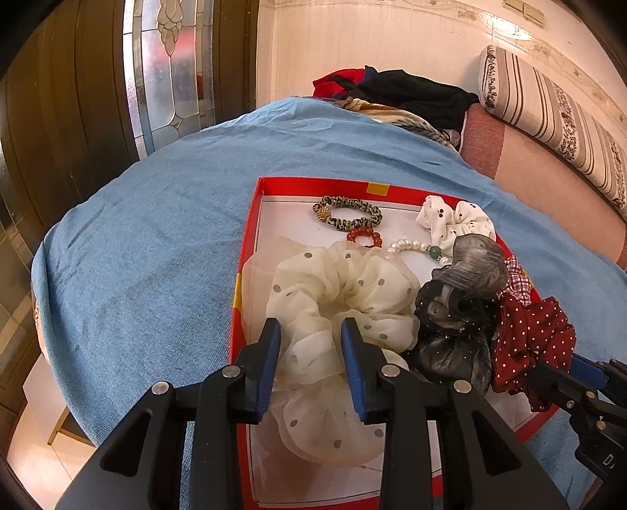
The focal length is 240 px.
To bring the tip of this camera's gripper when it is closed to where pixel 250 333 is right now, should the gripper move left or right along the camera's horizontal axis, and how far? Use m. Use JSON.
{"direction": "left", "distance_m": 0.032}

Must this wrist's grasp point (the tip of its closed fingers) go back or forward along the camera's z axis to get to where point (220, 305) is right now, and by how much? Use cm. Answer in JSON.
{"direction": "forward", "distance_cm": 2.8}

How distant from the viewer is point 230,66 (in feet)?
2.226

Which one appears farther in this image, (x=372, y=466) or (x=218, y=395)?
(x=372, y=466)

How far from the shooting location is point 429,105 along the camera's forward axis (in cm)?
53.0

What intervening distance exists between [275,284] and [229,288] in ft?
0.193

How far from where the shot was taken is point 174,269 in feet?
0.571

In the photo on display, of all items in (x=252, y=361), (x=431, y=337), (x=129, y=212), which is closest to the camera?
(x=252, y=361)

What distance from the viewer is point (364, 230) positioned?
212 millimetres

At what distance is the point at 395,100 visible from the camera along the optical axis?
55.5cm

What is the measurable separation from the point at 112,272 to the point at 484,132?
777 mm

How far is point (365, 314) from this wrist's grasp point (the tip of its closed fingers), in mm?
31

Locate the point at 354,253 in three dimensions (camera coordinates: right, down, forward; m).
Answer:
(0.027, -0.006, 0.151)

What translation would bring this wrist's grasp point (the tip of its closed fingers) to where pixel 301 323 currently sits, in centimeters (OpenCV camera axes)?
(-0.5, -0.6, -1.6)

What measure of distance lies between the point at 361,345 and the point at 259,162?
0.297m

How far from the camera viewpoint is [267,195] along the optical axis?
0.240m

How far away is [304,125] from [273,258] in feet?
1.443

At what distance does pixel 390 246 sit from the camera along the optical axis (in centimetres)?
20.7

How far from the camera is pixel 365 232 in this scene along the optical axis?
0.211 m

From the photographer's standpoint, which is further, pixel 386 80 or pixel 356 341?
pixel 386 80

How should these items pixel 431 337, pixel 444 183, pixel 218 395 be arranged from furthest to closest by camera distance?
1. pixel 444 183
2. pixel 431 337
3. pixel 218 395

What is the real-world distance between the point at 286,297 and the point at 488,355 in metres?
0.128

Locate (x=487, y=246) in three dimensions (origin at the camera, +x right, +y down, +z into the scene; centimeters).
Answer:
(8.9, -0.8, 9.8)

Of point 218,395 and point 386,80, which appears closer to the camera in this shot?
point 218,395

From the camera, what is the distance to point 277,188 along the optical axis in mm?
237

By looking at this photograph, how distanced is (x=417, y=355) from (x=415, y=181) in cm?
29.7

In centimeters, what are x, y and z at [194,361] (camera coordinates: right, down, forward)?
(-7.4, 6.2, 13.0)
